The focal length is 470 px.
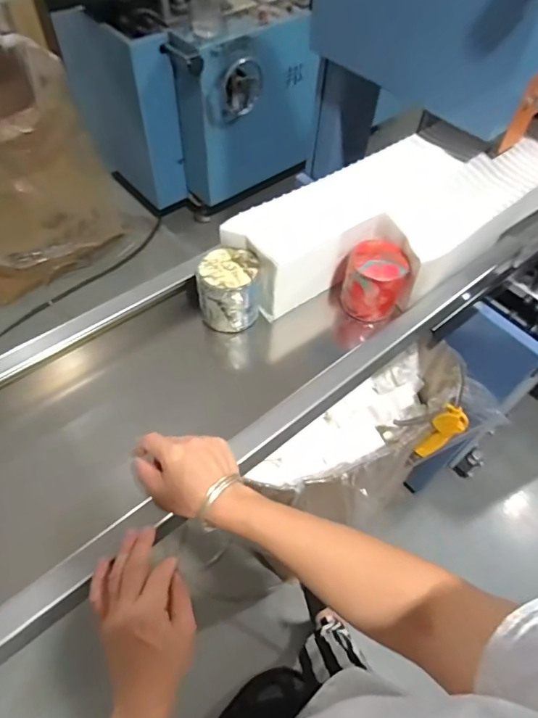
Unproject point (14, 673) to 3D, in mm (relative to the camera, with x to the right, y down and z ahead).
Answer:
(-606, 748, 1109)

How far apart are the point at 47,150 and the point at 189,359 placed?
97.3cm

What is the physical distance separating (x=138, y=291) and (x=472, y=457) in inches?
46.76

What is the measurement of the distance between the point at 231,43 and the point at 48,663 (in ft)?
6.087

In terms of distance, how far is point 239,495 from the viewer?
46.6 centimetres

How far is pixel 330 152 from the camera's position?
1.016 metres

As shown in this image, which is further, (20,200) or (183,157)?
(183,157)

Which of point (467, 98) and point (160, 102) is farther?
point (160, 102)

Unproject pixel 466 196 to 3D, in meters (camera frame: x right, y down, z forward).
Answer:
(0.309, -0.254, 0.730)

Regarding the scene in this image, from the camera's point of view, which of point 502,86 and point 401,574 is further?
point 502,86

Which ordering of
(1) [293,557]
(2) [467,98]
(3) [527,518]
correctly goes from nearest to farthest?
(1) [293,557]
(2) [467,98]
(3) [527,518]

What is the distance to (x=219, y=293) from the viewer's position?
631 mm

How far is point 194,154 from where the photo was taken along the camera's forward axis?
1818 mm

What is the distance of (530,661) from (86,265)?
1.977 meters

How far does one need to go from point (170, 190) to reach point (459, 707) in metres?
1.997

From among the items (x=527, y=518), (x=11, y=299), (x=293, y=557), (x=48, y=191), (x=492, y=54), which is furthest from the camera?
(x=11, y=299)

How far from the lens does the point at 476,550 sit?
1.448m

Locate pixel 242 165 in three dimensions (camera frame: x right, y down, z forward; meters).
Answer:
(-0.106, -0.777, 1.875)

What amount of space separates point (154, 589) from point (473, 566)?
1308 mm

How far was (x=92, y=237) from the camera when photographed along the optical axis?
5.896ft

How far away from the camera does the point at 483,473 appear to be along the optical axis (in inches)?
56.84

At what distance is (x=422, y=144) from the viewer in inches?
31.06

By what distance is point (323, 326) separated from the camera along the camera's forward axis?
0.797 m
